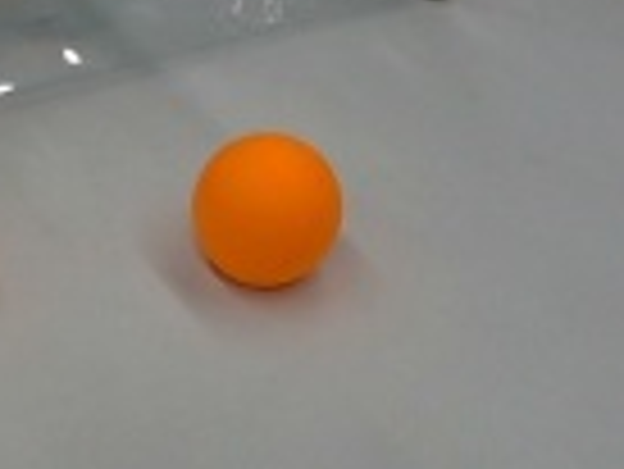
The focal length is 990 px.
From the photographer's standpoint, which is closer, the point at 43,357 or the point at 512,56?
the point at 43,357

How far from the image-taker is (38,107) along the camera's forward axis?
315 mm

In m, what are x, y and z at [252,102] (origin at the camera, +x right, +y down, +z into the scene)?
(-0.021, -0.044, 0.338)

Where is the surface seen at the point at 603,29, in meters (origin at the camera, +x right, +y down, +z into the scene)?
(0.113, -0.079, 0.416)

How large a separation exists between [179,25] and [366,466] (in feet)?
0.640

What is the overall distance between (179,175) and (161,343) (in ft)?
0.228

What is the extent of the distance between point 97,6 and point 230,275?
14.4 cm

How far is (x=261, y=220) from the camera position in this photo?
0.252 meters

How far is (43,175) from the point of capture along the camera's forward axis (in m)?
0.291

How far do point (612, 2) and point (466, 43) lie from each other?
8.2 centimetres

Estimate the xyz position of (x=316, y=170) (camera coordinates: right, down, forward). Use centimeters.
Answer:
(0.0, -1.6, 25.9)

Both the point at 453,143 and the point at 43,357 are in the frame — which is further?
the point at 453,143

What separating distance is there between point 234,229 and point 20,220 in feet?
0.216

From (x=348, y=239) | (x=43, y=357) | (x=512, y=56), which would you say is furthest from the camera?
(x=512, y=56)

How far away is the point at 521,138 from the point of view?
350 millimetres

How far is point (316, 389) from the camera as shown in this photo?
0.816ft

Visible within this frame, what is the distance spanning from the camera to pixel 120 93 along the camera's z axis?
1.079ft

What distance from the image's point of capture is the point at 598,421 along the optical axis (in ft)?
0.851

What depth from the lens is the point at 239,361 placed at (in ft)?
0.823

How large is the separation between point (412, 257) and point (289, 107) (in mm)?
77

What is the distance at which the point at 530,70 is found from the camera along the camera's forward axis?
38.3 centimetres

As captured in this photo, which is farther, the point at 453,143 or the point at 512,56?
the point at 512,56

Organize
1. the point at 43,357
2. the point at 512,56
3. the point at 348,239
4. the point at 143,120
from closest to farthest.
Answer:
1. the point at 43,357
2. the point at 348,239
3. the point at 143,120
4. the point at 512,56
